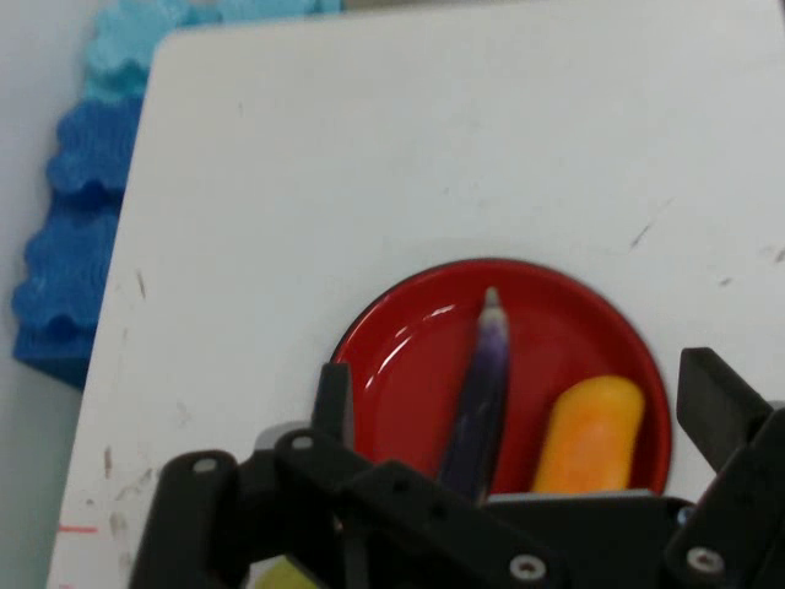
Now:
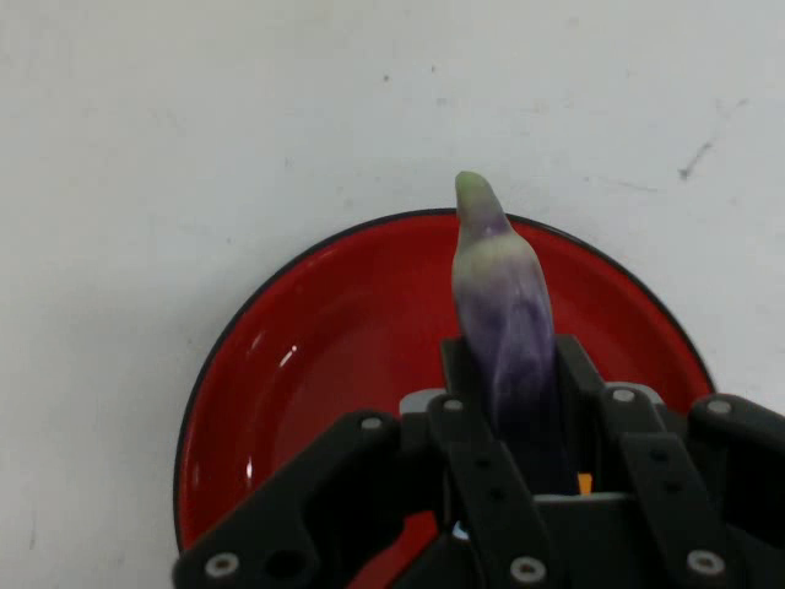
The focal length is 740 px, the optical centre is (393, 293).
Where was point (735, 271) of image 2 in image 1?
[668, 301]
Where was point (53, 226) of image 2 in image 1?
[232, 281]
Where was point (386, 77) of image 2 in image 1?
[446, 189]
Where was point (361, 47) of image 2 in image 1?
[430, 172]
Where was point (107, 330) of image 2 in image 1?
[265, 344]
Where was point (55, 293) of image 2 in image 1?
[232, 322]
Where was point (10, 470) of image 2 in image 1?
[198, 433]
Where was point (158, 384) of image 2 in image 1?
[298, 376]
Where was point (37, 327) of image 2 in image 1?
[220, 342]
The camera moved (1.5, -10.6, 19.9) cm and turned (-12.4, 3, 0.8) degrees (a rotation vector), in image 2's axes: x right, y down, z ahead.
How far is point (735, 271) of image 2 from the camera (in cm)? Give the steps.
In image 1: (668, 301)
Lens distortion: small
Corrected for the turn = (668, 301) rotated by (12.4, -3, -0.8) degrees = (629, 136)
Disparity in y = 136 - 271 = -135 px
Pixels from centre = 136 - 293 = -157 px
Depth = (focal length * move down - pixels from centre * move ahead) / disparity = (740 * (-10.6) - (-157) * 19.9) / (-135) = (-7844 - (-3124.3)) / (-135) = -4719.7 / (-135) = 35.0 cm
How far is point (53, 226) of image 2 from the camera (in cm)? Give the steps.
In image 1: (232, 281)
Lens distortion: small
Corrected for the turn = (232, 281) rotated by (12.4, -3, -0.8) degrees = (184, 119)
Disparity in x = 184 - 53 = 131 px
Pixels from centre = 184 - 393 = -209 px
Depth = (focal length * move right - pixels from centre * move ahead) / disparity = (740 * 1.5 - (-209) * 19.9) / 131 = (1110 - (-4159.1)) / 131 = 5269.1 / 131 = 40.2 cm
